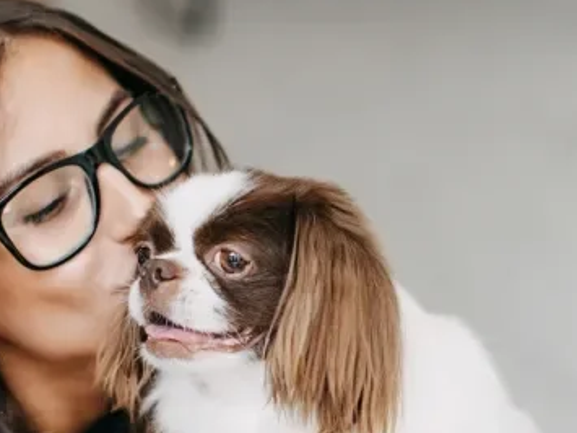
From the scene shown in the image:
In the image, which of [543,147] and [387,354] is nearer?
[387,354]

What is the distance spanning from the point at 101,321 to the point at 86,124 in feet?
0.47

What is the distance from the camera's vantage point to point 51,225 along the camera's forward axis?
1058mm

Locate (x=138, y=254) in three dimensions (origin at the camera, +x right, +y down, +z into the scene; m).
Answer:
(-0.10, 0.03, 1.03)

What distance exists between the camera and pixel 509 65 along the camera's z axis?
2.77 meters

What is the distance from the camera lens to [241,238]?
3.15 feet

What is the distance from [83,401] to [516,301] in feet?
5.52

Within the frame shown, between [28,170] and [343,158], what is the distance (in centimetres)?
181

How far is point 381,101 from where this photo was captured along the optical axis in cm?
282

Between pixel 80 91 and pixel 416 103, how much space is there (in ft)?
5.80

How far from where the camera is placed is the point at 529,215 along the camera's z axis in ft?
9.01

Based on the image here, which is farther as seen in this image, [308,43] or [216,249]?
[308,43]

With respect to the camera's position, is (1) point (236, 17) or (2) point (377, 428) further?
(1) point (236, 17)

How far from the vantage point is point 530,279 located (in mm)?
2738

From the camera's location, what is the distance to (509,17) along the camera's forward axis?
278 centimetres

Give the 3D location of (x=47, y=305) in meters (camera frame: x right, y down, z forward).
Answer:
(-0.18, 0.07, 1.08)

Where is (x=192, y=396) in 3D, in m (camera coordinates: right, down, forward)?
(-0.06, 0.12, 1.00)

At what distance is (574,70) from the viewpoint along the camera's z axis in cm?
274

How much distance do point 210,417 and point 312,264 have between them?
0.14 meters

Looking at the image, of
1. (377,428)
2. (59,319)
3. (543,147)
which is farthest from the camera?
(543,147)

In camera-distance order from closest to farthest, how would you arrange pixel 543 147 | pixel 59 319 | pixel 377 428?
pixel 377 428, pixel 59 319, pixel 543 147

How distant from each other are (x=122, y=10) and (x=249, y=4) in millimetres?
250

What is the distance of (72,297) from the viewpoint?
107 centimetres
